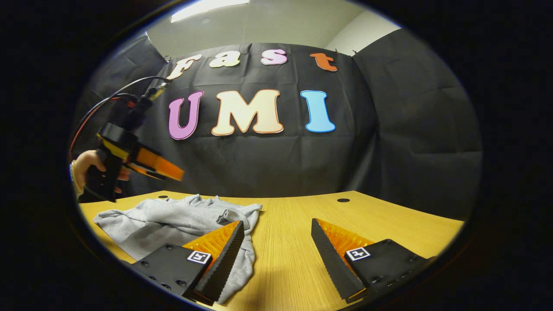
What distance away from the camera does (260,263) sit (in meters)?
0.175

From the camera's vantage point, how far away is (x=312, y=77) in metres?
0.736

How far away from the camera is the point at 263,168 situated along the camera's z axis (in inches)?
27.74

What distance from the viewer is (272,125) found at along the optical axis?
0.708 meters

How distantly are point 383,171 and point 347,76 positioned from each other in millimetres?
815

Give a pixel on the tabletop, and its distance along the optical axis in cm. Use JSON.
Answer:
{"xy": [343, 200], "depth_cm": 55.3}

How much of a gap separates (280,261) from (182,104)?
0.977 m

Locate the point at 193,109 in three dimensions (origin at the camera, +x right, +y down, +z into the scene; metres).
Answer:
(-0.493, -0.330, 0.662)

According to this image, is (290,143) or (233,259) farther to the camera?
(290,143)

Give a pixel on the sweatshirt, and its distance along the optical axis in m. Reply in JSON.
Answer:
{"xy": [173, 220], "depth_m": 0.255}

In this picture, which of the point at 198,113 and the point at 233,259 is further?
the point at 198,113

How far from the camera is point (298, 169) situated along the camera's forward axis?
2.344 feet

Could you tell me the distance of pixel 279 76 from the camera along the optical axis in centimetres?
72.1

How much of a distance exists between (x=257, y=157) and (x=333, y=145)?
1.379 ft

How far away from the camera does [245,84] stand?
0.703 m

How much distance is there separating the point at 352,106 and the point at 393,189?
2.197ft

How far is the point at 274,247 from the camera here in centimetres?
23.1

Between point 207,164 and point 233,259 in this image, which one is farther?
point 207,164

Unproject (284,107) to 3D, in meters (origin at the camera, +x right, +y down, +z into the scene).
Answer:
(0.040, -0.323, 0.716)
